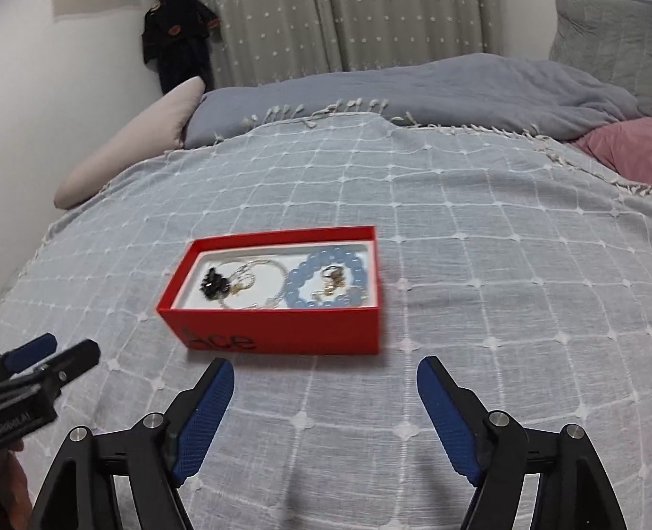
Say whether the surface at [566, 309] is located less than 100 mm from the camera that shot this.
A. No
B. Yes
A
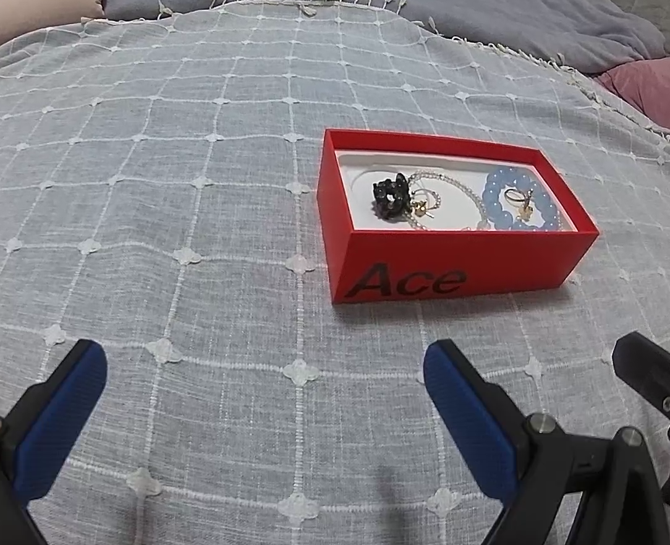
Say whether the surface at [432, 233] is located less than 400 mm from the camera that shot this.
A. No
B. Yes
B
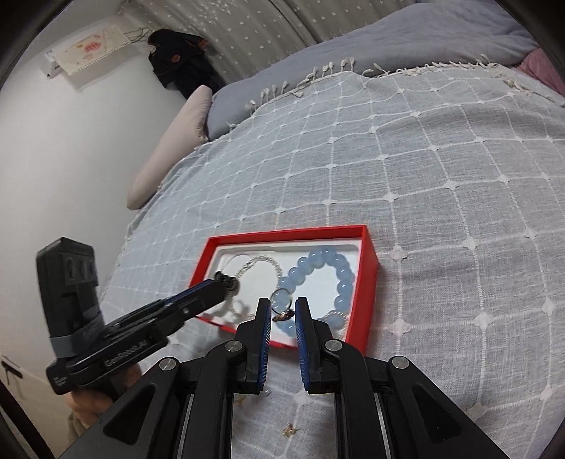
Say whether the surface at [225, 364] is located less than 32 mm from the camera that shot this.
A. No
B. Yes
A
